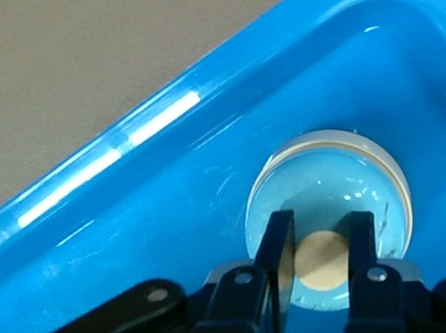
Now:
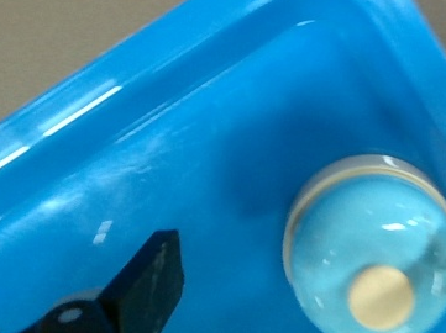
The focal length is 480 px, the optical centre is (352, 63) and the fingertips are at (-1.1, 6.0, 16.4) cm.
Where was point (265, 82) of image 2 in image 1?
[334, 84]
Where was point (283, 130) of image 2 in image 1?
[352, 127]
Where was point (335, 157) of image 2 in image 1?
[397, 145]
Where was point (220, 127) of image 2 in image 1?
[295, 126]
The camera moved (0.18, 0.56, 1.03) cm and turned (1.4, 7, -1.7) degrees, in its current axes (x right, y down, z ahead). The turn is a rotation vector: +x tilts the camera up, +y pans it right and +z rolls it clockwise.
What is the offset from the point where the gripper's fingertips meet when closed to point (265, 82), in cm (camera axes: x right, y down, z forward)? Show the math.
Same point in image 1: (334, 84)
Lens distortion: small
Without the rotation = (334, 84) rotated by (-1.4, -7, 1.7) degrees = (274, 95)
Shift in y = 95 - 82 = 13 px
Pixels from centre = 95 - 63 = 32 px
Depth = (focal length * move down - pixels from centre * move ahead) / shift = (480 * 0.56 - 32 * 1.03) / 13 = (268.8 - 32.96) / 13 = 235.84 / 13 = 18.1 cm
Right of the camera = (x - centre x) * depth / focal length = (265 - 352) * 18.1 / 480 = -3.3 cm
Down from the camera = (y - centre y) * depth / focal length = (82 - 63) * 18.1 / 480 = 0.7 cm
From the fingertips = (right, down, depth) - fingertips = (-3.3, 0.7, 18.1) - (-1.1, 6.0, 16.4) = (-2.2, -5.3, 1.7) cm
Would the fingertips close on that exact spot? no
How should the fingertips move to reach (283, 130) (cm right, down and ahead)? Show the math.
Same point in image 1: (352, 127)
Lens distortion: small
Without the rotation = (352, 127) rotated by (-1.4, -7, 1.7) degrees = (291, 139)
Shift in y = 139 - 130 = 9 px, too small to triangulate
Depth ~ 18.1 cm
Right of the camera = (x - centre x) * depth / focal length = (283 - 352) * 18.1 / 480 = -2.6 cm
Down from the camera = (y - centre y) * depth / focal length = (130 - 63) * 18.1 / 480 = 2.5 cm
From the fingertips = (right, down, depth) - fingertips = (-2.6, 2.5, 18.1) - (-1.1, 6.0, 16.4) = (-1.5, -3.5, 1.7) cm
Would the fingertips close on that exact spot? no
